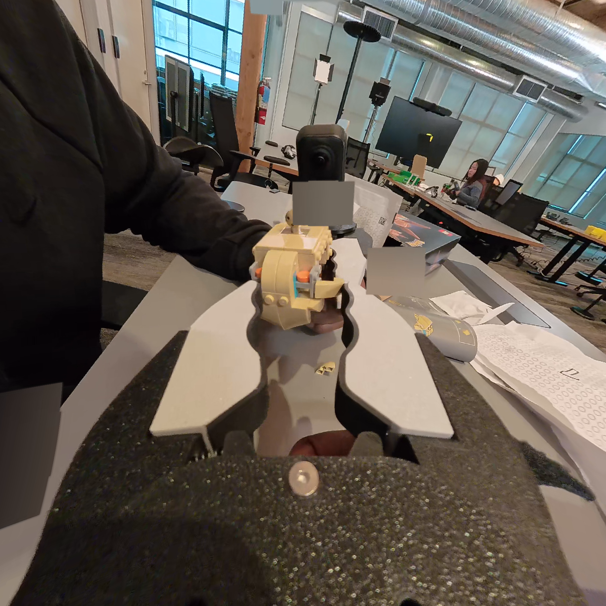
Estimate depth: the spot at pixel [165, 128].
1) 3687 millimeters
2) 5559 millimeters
1) 3687 millimeters
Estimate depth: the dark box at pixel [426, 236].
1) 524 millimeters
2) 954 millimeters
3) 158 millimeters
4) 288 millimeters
1) 524 millimeters
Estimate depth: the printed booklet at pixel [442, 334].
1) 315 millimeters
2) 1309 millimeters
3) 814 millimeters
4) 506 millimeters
1) 315 millimeters
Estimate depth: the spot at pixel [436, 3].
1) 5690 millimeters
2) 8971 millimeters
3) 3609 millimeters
3) 3609 millimeters
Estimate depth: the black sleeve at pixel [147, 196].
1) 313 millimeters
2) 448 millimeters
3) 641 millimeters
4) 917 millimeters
1) 313 millimeters
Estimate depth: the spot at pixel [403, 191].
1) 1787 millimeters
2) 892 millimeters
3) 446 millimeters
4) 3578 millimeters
4) 3578 millimeters
